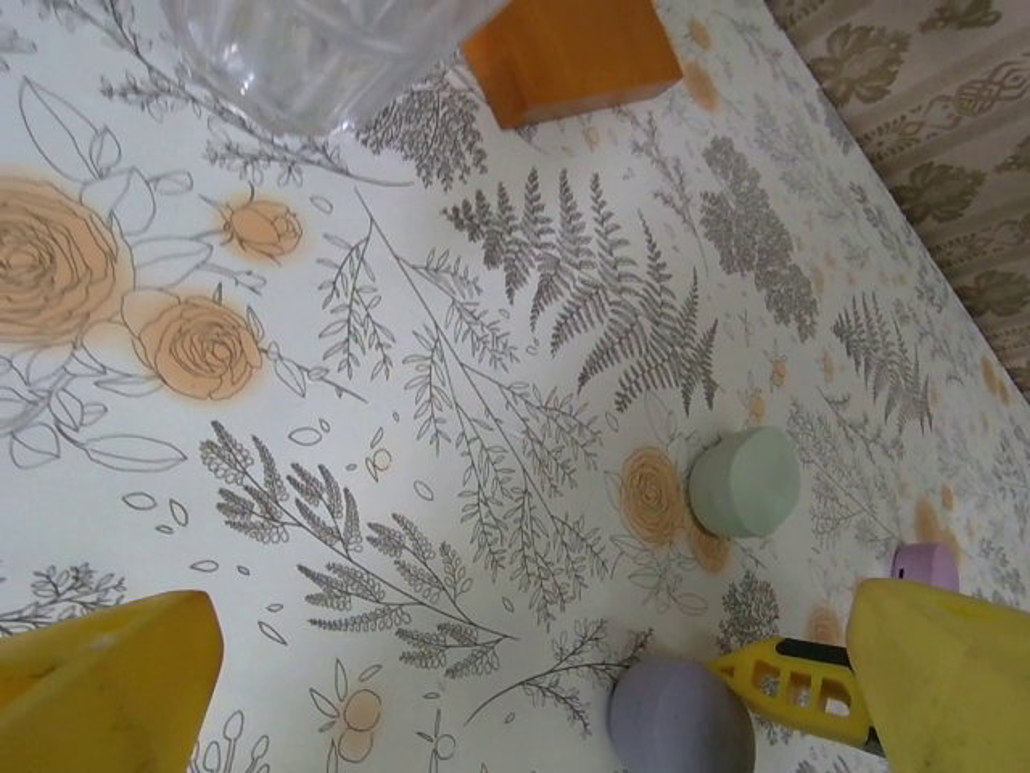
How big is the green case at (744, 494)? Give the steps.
True span ≈ 4.5 cm
Opposite edges: (739, 431), (748, 537)
Apparent span = √((748 - 739)² + (537 - 431)²) = 106 px
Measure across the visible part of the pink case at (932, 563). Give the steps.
True span ≈ 3.6 cm
Opposite edges: (896, 554), (956, 569)
Apparent span = √((956 - 896)² + (569 - 554)²) = 62 px
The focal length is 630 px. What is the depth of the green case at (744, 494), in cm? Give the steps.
Distance = focal length · true span / apparent span = 630 · 4.5 / 106 = 26.7 cm
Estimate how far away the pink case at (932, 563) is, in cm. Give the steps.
Distance = focal length · true span / apparent span = 630 · 3.6 / 62 = 36.6 cm
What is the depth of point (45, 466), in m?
0.135
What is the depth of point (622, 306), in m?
0.269
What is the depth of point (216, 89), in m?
0.175
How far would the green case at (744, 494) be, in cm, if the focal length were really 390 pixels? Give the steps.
Distance = focal length · true span / apparent span = 390 · 4.5 / 106 = 16.6 cm
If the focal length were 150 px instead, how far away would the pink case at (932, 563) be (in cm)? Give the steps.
Distance = focal length · true span / apparent span = 150 · 3.6 / 62 = 8.7 cm
